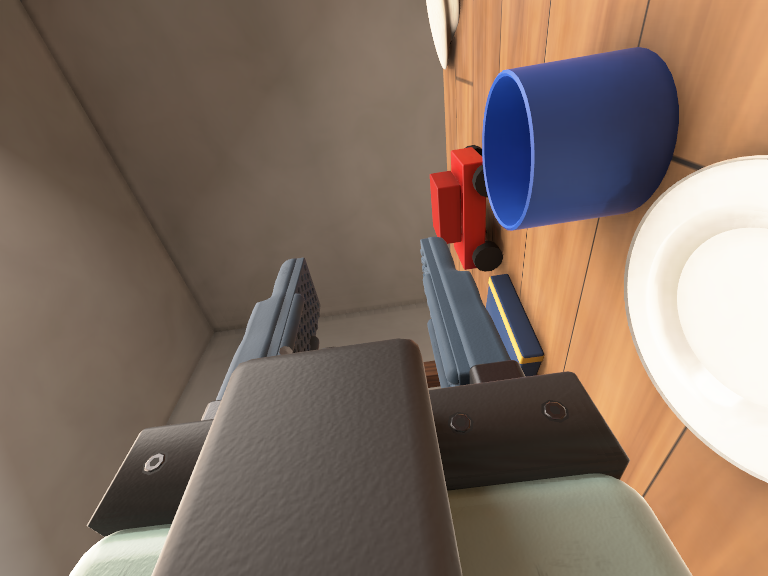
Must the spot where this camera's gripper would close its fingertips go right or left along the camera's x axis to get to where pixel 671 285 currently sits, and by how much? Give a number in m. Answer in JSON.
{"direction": "right", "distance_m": 0.134}

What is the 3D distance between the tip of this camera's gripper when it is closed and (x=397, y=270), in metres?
2.32

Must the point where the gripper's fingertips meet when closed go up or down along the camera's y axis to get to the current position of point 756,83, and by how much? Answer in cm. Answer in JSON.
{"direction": "up", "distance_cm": 6.1}

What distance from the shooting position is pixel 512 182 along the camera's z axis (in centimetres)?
22.2

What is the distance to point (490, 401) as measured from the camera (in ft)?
0.23

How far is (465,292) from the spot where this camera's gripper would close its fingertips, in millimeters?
57

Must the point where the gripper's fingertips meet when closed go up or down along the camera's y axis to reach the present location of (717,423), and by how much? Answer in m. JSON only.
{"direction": "down", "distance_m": 0.059}

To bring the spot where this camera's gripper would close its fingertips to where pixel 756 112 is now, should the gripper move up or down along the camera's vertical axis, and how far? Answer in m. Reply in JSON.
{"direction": "up", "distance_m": 0.052}

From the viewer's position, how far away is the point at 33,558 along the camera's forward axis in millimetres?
1296

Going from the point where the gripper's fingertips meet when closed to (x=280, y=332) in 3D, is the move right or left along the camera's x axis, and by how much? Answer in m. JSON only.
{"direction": "left", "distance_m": 0.026}

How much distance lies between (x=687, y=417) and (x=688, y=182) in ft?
0.32

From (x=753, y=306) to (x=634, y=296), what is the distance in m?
0.05

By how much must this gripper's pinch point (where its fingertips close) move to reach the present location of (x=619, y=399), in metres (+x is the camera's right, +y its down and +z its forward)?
(0.155, 0.076, 0.058)

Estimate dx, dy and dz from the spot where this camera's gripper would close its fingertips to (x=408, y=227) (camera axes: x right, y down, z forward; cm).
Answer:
(16.9, -39.3, 212.8)

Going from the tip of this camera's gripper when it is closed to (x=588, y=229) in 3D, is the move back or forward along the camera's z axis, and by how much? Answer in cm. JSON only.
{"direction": "forward", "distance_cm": 6.5}

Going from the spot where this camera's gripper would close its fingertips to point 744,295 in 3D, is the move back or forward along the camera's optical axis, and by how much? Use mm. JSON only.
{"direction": "back", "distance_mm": 35}

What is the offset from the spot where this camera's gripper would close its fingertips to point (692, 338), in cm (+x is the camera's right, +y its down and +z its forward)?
(13.9, 2.8, -1.0)

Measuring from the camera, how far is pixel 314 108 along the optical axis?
1.86 m

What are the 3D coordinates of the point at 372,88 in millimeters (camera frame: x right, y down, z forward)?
(-60, -1048, 1817)

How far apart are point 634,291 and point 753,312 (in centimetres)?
5.0
